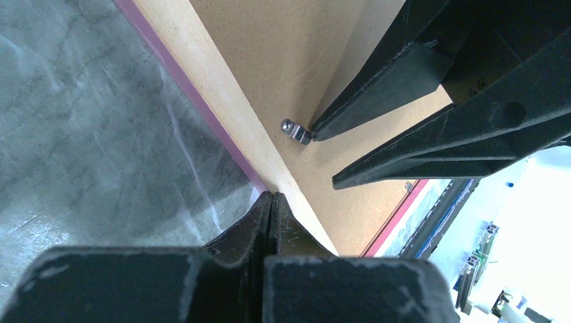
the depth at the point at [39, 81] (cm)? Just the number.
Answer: 8.8
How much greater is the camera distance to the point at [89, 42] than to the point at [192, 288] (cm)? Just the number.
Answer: 6.1
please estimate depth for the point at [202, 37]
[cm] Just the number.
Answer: 9.9
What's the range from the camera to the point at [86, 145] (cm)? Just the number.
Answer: 10.3
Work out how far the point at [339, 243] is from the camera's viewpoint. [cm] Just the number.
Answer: 23.5
